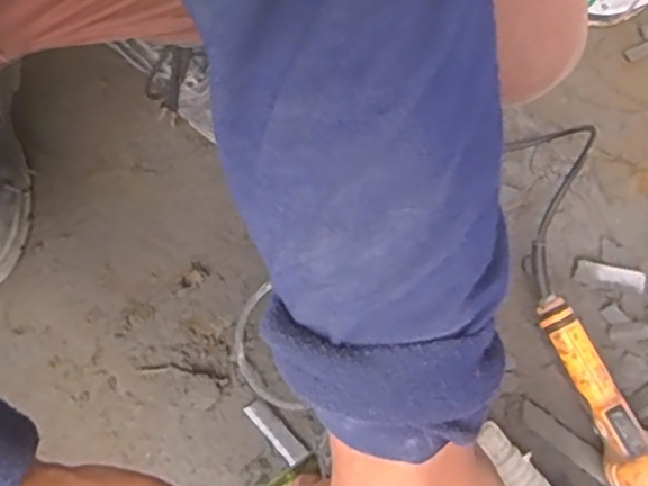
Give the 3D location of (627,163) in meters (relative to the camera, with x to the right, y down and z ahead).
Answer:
(0.310, -0.084, 0.687)

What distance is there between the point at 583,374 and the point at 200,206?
37.9 centimetres

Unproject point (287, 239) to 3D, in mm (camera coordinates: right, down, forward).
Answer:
(-11, -2, 200)

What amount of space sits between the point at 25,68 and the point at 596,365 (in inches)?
24.10

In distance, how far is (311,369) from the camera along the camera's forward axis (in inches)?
8.50

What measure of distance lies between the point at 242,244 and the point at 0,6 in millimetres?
352

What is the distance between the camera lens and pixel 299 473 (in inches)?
15.81

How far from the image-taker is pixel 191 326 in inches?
25.20

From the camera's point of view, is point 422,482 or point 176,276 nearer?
point 422,482

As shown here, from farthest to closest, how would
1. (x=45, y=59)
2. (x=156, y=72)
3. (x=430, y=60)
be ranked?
(x=45, y=59)
(x=156, y=72)
(x=430, y=60)

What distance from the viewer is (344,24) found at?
0.501 ft

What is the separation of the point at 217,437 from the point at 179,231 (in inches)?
7.56

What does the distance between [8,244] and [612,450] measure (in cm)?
55.6

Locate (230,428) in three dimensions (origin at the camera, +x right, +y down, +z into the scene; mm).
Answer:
(-86, 162, 624)

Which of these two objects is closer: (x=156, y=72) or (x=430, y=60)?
(x=430, y=60)

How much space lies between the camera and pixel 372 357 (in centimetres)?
21.1

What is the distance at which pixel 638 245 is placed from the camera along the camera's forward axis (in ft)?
2.195

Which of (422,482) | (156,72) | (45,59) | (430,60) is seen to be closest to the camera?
(430,60)

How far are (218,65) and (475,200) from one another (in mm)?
82

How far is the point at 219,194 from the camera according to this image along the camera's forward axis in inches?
26.30

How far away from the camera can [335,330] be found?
214 mm

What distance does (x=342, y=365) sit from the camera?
0.210 m

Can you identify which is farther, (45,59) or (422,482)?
(45,59)
